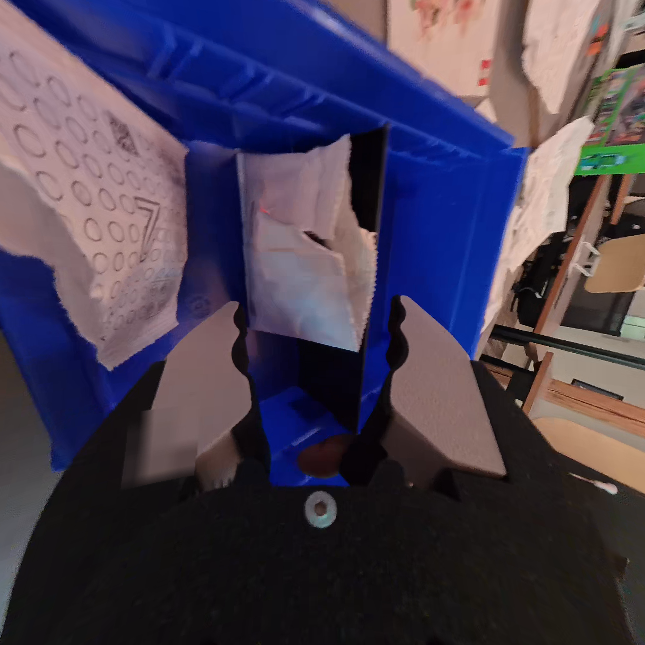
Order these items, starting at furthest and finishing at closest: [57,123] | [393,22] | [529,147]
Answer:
[529,147] → [393,22] → [57,123]

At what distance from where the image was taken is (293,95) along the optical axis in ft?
0.329

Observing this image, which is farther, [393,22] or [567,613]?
[393,22]

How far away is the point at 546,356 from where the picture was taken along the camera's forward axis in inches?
56.63

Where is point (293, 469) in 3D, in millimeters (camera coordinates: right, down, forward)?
(-19, 95, 174)

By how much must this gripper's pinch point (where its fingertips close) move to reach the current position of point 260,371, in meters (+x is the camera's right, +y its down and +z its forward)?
(-0.048, 0.050, 0.074)

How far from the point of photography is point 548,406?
453.5cm

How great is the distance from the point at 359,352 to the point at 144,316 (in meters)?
0.123

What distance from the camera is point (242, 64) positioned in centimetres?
8.2

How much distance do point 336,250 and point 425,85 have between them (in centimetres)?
7.6

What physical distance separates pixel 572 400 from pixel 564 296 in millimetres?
916

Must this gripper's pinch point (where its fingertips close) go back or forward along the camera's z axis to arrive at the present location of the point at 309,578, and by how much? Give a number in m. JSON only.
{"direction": "back", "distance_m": 0.102}

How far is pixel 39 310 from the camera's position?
0.088m

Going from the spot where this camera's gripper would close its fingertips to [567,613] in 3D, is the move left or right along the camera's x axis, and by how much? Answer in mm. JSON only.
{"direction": "right", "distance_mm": 37}

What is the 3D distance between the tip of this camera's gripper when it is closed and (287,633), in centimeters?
11.9

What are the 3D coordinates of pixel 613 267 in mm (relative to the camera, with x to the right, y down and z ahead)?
(1610, -306, 1498)

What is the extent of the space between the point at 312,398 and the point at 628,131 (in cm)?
86.9

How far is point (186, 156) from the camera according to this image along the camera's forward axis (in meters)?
0.142

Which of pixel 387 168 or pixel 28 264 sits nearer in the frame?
pixel 28 264

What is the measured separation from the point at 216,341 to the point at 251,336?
0.108 m

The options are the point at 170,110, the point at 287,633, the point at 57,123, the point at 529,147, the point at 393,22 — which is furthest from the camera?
the point at 529,147

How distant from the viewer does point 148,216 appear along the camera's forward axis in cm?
10.0

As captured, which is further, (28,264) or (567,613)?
(28,264)

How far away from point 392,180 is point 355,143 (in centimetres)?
13.3

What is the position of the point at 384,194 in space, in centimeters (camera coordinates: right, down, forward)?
(6.0, -12.3, 26.0)

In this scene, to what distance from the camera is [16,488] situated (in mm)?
136

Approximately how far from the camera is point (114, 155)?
0.285ft
